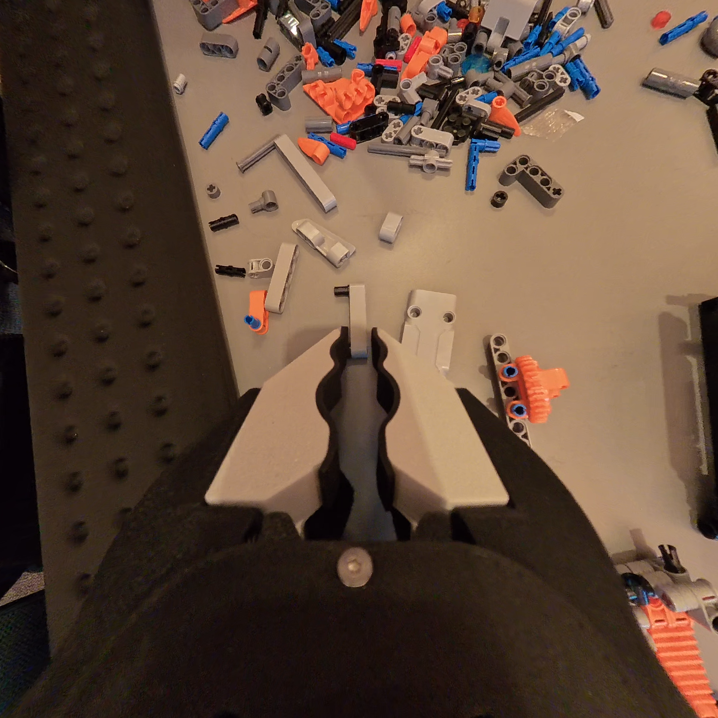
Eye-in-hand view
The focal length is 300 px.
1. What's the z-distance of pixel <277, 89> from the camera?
Pixel <277, 89> sits about 17.8 cm away.
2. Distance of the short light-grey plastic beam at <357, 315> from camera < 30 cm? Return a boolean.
True
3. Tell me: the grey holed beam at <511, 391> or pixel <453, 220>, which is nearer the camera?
The grey holed beam at <511, 391>.
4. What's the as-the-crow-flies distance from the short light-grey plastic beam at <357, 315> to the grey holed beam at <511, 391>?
It's about 8.2 cm.
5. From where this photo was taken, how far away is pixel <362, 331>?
About 15.0 cm.
